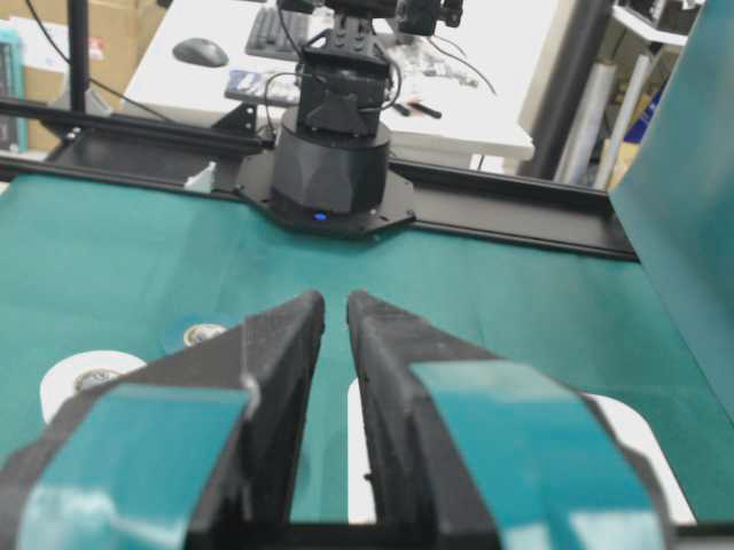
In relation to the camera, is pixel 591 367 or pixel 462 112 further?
pixel 462 112

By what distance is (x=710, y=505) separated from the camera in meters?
0.55

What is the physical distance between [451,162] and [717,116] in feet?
2.73

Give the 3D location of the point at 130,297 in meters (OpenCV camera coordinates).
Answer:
(-0.203, 0.010, 0.652)

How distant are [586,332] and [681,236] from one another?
0.20m

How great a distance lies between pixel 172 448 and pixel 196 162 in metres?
0.92

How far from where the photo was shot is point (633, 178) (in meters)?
1.00

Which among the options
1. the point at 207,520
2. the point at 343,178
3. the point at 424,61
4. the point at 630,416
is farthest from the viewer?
the point at 424,61

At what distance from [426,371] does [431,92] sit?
1814 millimetres

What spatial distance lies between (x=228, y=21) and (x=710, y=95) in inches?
64.14

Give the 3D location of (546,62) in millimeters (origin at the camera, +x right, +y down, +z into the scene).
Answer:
(860, -1049, 3491)

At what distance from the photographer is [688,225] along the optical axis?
2.700 ft

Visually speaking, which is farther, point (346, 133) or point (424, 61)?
point (424, 61)

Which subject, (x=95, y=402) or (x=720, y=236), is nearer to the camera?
(x=95, y=402)

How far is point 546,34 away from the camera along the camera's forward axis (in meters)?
3.44

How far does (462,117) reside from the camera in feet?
5.60

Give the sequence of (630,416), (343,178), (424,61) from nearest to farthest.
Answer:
(630,416) → (343,178) → (424,61)

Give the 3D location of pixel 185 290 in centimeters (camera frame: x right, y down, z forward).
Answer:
(-16.1, 0.4, 67.6)

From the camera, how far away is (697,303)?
771 millimetres

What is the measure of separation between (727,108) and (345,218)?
0.42m

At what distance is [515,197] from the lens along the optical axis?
102.5 cm

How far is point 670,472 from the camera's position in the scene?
0.54 meters

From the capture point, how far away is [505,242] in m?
0.90
